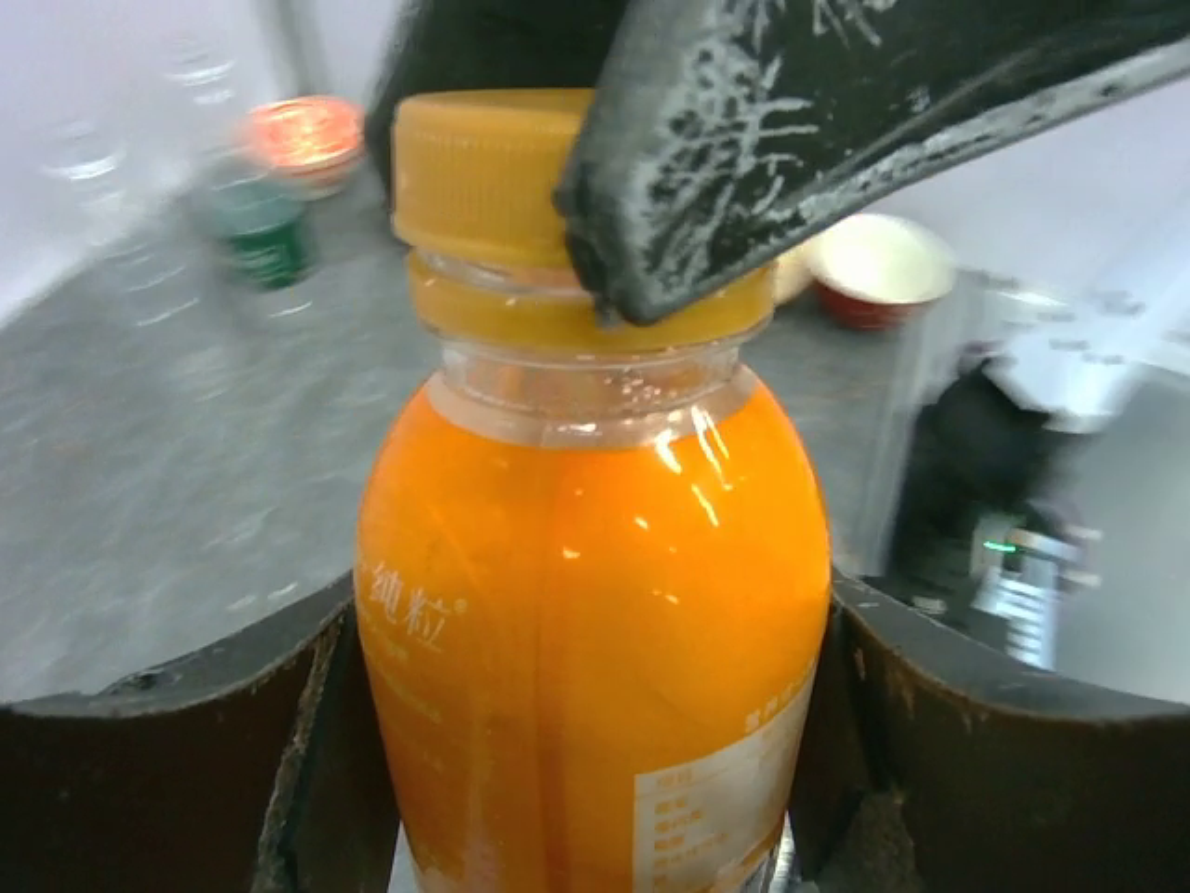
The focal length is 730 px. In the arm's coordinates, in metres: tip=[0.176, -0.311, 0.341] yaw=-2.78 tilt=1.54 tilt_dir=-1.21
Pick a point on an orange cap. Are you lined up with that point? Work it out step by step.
Orange cap: pixel (476, 153)
Going straight down, the gripper lands at: (567, 838)
Error right in the picture ≈ -0.016 m
Error up in the picture ≈ -0.017 m (measured in the arm's xy plane; from this camera angle, the point appears above the landing spot)
Picture right, in the arm's axes = (cos(yaw), sin(yaw)) = (cos(-2.78), sin(-2.78)) = (-0.935, -0.354)
Picture up, in the arm's axes = (-sin(yaw), cos(yaw)) = (0.354, -0.935)
Move = error right · picture right + error up · picture up = -0.016 · (-0.935, -0.354) + (-0.017) · (0.354, -0.935) = (0.009, 0.022) m
Target = tip + move = (0.176, -0.311) + (0.009, 0.022) = (0.185, -0.289) m
Distance to move = √(0.009² + 0.022²) = 0.024 m
Lined up (within 0.02 m)? 0.024 ≥ 0.02, so no
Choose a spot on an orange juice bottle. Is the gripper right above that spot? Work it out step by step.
Orange juice bottle: pixel (592, 562)
Going straight down, the gripper lands at: (567, 838)
Error right in the picture ≈ -0.004 m
Error up in the picture ≈ -0.042 m (measured in the arm's xy plane; from this camera angle, the point appears above the landing spot)
Picture right, in the arm's axes = (cos(yaw), sin(yaw)) = (cos(-2.78), sin(-2.78)) = (-0.935, -0.354)
Picture up, in the arm's axes = (-sin(yaw), cos(yaw)) = (0.354, -0.935)
Move = error right · picture right + error up · picture up = -0.004 · (-0.935, -0.354) + (-0.042) · (0.354, -0.935) = (-0.011, 0.041) m
Target = tip + move = (0.176, -0.311) + (-0.011, 0.041) = (0.165, -0.270) m
Distance to move = √((-0.011)² + 0.041²) = 0.042 m
Lined up (within 0.02 m)? 0.042 ≥ 0.02, so no
